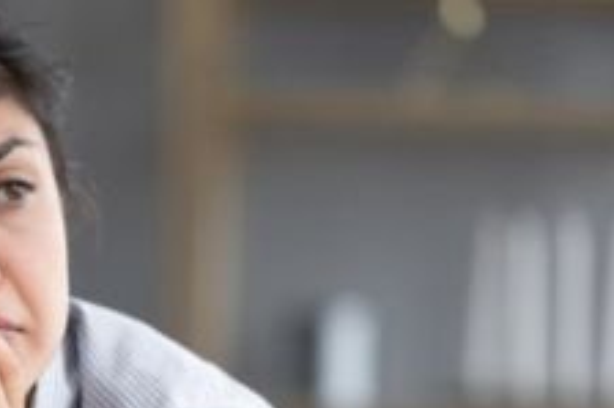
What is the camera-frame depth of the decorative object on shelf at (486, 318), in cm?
411.7
